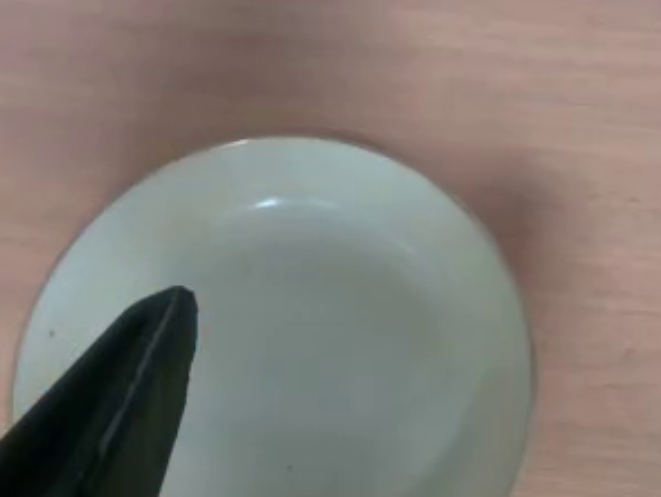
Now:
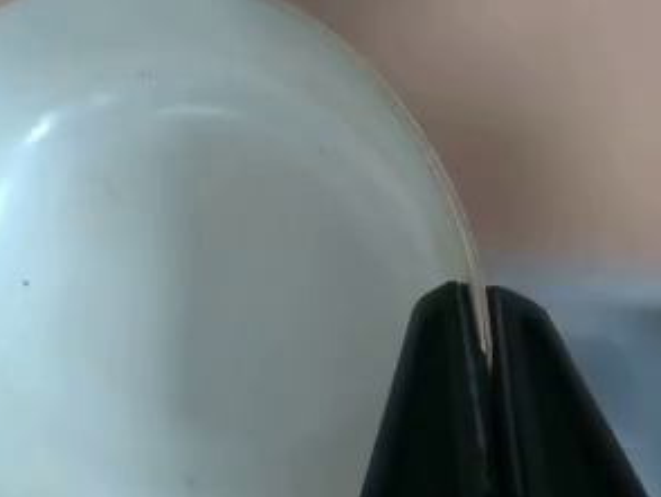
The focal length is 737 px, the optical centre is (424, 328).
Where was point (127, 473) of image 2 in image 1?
out of view
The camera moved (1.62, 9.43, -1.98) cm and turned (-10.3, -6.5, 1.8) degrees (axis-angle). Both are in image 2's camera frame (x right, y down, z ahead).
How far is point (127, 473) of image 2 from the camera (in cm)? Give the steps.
In image 1: out of view, so can't triangulate
Depth by eye ≈ 15.9 cm
